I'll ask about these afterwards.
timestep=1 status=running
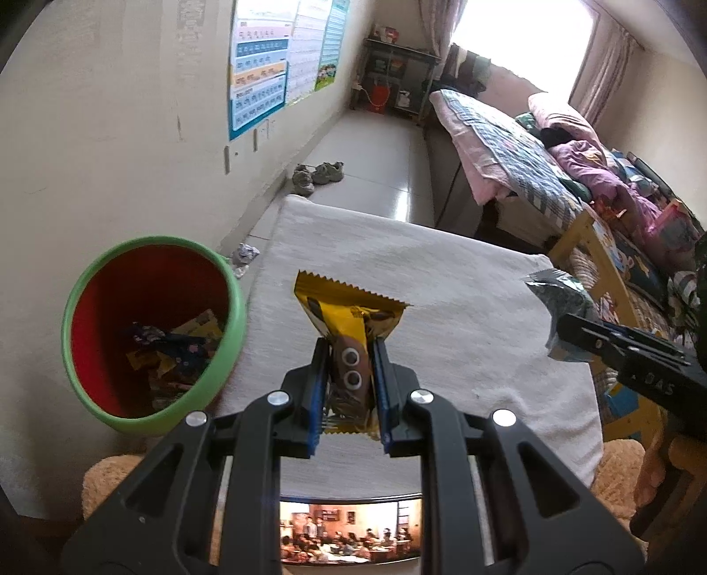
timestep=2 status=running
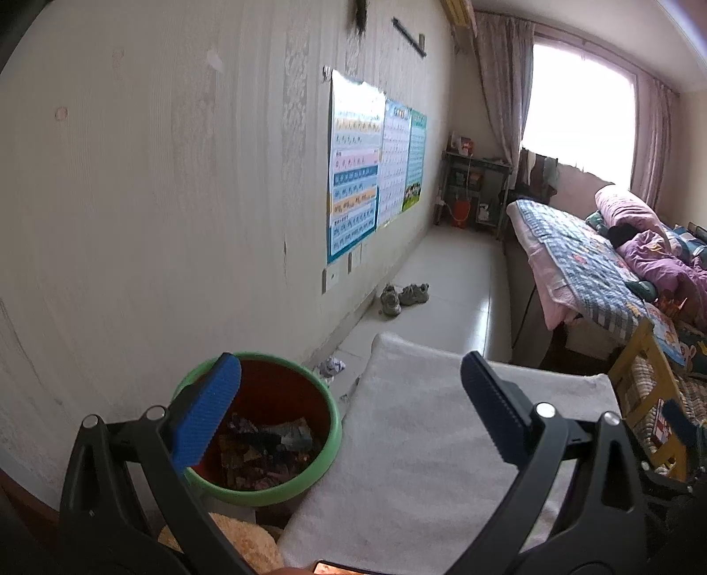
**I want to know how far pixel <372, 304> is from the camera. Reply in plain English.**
Along the camera's viewing axis, pixel <372, 304> is 135.6 centimetres out.

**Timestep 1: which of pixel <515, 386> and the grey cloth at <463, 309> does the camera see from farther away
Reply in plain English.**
Given pixel <515, 386> and the grey cloth at <463, 309>, the farther one from the lens is the grey cloth at <463, 309>.

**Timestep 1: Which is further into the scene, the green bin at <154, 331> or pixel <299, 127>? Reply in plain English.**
For the green bin at <154, 331> versus pixel <299, 127>, the deeper object is pixel <299, 127>.

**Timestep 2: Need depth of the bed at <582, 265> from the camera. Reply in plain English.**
The camera sees the bed at <582, 265> at a depth of 76.7 centimetres.

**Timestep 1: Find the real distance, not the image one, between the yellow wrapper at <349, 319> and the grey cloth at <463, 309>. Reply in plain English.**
Taking depth into account, the yellow wrapper at <349, 319> and the grey cloth at <463, 309> are 28.4 centimetres apart.

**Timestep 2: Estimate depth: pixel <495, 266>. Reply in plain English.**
The camera is separated from pixel <495, 266> by 182.1 centimetres.

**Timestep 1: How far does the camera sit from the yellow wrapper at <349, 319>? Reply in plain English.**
Measured from the camera, the yellow wrapper at <349, 319> is 10.3 centimetres away.

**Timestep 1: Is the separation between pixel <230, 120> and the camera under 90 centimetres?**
yes

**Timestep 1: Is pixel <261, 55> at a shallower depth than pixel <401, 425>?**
no

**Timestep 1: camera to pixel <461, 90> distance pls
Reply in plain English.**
Pixel <461, 90> sits 205.4 centimetres from the camera.

